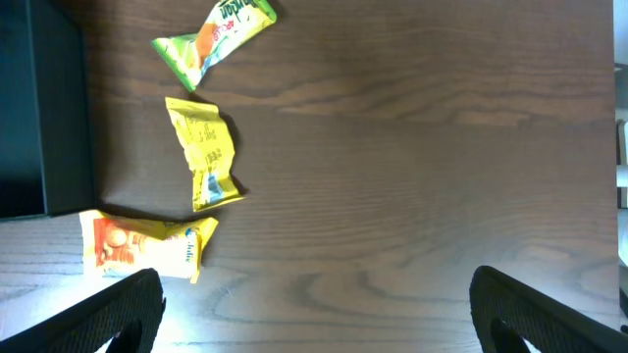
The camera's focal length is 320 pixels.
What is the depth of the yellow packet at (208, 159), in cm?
31.7
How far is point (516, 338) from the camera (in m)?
0.073
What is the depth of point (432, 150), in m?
0.396
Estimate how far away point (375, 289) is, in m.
0.374
